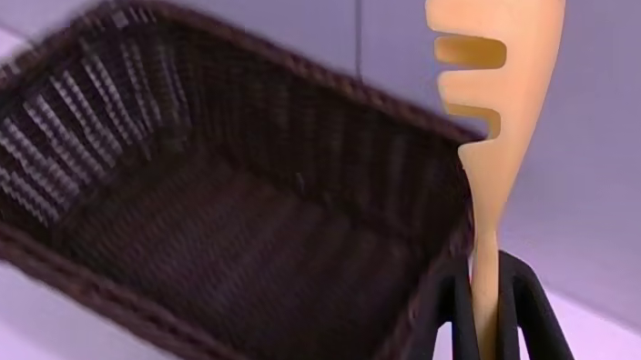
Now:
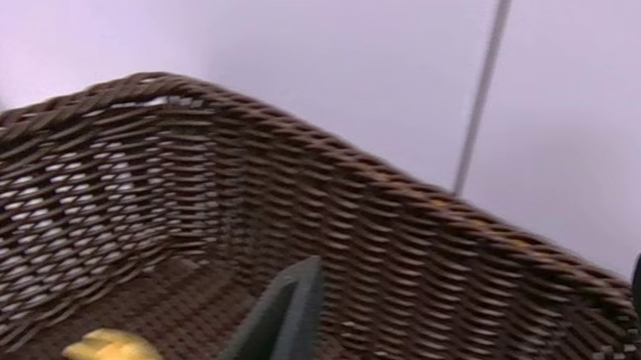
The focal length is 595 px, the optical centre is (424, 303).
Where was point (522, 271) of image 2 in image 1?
[410, 134]
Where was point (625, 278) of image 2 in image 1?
[482, 130]
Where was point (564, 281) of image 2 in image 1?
[439, 139]
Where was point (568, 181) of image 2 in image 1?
[428, 65]
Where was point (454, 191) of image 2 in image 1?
[357, 76]
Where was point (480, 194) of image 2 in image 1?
[374, 77]
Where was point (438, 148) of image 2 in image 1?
[339, 45]
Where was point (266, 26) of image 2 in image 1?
out of view
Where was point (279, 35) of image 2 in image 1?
out of view
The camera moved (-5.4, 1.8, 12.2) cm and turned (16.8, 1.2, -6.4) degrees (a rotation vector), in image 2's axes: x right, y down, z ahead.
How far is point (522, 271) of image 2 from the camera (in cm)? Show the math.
Match in image 1: (410, 134)
Lens distortion: small
Corrected for the turn = (410, 134) rotated by (-16.8, -1.2, 6.4) degrees = (407, 311)
Shift in x = 407 - 522 = -115 px
Pixels from centre = 407 - 424 = -17 px
Depth = (focal length × move right - pixels from centre × move ahead) / shift = (595 × (-5.4) - (-17) × 12.2) / (-115) = (-3213 - (-207.4)) / (-115) = -3005.6 / (-115) = 26.1 cm
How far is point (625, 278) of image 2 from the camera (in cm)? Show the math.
Match in image 1: (482, 130)
Lens distortion: small
Corrected for the turn = (482, 130) rotated by (-16.8, -1.2, 6.4) degrees = (476, 315)
Shift in x = 476 - 625 = -149 px
Pixels from centre = 476 - 424 = 52 px
Depth = (focal length × move right - pixels from centre × move ahead) / shift = (595 × (-5.4) - 52 × 12.2) / (-149) = (-3213 - 634.4) / (-149) = -3847.4 / (-149) = 25.8 cm
